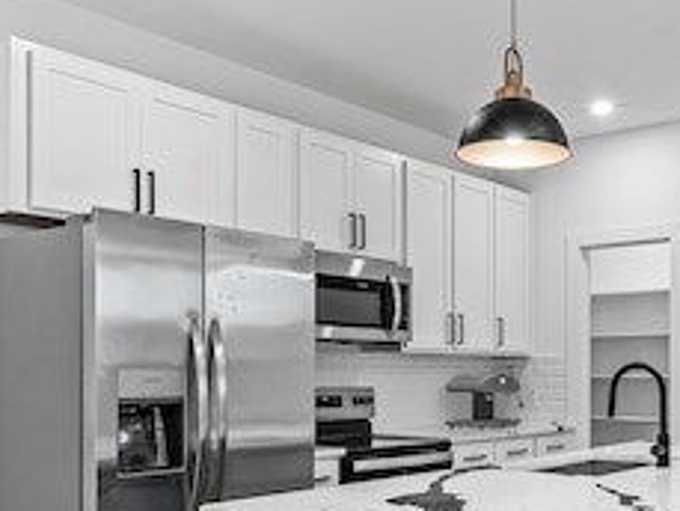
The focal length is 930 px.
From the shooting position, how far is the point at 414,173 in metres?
5.26

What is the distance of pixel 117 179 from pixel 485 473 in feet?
6.18

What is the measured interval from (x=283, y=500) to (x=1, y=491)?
152 centimetres

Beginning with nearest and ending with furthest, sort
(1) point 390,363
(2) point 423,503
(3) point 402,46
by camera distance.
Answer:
1. (2) point 423,503
2. (3) point 402,46
3. (1) point 390,363

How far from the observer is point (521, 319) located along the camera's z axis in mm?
5912

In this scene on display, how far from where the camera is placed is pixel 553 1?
152 inches

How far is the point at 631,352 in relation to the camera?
5814 millimetres

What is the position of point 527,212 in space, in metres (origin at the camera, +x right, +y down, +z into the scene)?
(1.25, -0.28, 6.07)

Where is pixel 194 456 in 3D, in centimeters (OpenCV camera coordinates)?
(-50, 72, 339)

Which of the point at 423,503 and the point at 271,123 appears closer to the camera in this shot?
the point at 423,503

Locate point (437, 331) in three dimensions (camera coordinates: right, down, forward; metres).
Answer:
(0.58, 0.44, 5.31)

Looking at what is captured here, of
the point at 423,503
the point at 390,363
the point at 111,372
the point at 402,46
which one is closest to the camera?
the point at 423,503

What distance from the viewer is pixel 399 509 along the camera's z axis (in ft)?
7.41

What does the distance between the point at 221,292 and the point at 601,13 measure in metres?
1.98

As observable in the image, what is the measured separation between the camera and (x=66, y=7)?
424 cm

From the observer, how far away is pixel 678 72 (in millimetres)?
4635

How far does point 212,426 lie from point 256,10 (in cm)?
180

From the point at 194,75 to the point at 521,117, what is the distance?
2486 millimetres

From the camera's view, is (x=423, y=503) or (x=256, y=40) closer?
(x=423, y=503)

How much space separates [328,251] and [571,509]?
8.66 ft

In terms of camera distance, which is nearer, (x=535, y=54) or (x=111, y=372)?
(x=111, y=372)

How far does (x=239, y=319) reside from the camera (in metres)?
3.63

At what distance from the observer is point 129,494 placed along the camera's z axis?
129 inches
